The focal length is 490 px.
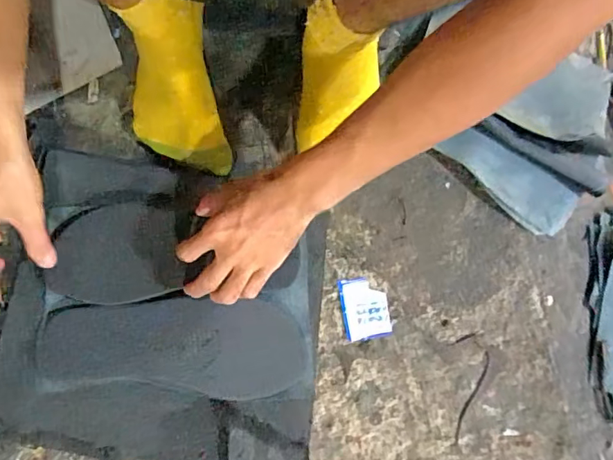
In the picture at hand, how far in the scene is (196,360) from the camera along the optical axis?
48.4 cm

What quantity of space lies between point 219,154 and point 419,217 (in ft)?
0.77

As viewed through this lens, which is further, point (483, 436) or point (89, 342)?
point (483, 436)

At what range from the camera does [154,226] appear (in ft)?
1.65

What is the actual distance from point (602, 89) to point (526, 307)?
0.31m

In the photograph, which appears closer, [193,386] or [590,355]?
[193,386]

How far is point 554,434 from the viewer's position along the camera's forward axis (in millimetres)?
548

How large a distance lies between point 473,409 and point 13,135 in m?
0.52

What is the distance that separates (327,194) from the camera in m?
0.42

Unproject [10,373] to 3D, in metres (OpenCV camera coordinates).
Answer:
(-0.303, 0.147, 0.466)

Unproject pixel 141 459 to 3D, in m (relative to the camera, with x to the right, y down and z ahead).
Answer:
(-0.163, 0.226, 0.466)

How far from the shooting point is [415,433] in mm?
532

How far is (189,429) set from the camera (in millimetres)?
474

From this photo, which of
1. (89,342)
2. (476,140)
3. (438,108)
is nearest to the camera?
(438,108)

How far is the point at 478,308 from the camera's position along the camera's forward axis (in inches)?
22.04

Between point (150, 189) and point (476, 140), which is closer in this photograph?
point (150, 189)

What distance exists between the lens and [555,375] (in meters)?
0.56

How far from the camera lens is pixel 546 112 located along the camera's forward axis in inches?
23.67

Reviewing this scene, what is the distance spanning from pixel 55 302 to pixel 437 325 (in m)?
0.41

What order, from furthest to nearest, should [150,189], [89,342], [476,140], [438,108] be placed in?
[476,140] > [150,189] > [89,342] > [438,108]

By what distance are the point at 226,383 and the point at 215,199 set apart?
18.6 cm

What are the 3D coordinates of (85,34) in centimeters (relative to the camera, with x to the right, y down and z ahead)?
(-26.9, -23.8, 55.7)

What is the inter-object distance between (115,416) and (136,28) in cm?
38.2
